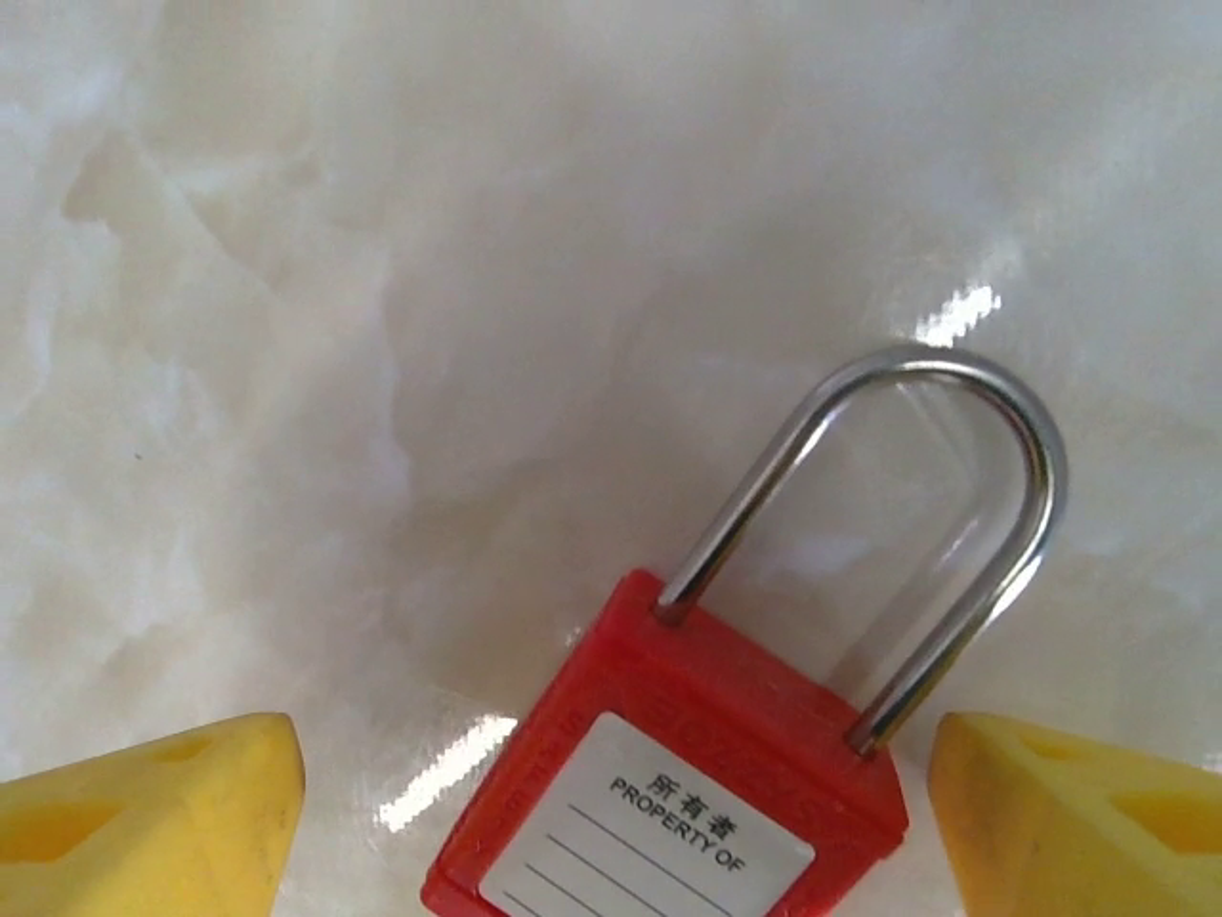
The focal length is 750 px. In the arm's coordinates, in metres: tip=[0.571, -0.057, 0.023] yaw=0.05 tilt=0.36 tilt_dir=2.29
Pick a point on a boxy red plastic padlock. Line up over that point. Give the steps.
Boxy red plastic padlock: at (680, 778)
Going straight down, the gripper lands at: (616, 750)
Offset right in the image ≈ 0.009 m
Offset up in the image ≈ 0.004 m
Image right, in the arm's axes = (cos(yaw), sin(yaw)) = (cos(0.05), sin(0.05)) = (0.999, 0.050)
Image up, in the arm's axes = (-sin(yaw), cos(yaw)) = (-0.050, 0.999)
Move = offset right × image right + offset up × image up = 0.009 × (0.999, 0.050) + 0.004 × (-0.050, 0.999) = (0.009, 0.004) m
New position = tip + move = (0.571, -0.057) + (0.009, 0.004) = (0.580, -0.053) m
Distance to move = √(0.009² + 0.004²) = 0.010 m
Lined up to begin with (within 0.02 m)? 0.010 < 0.02, so yes
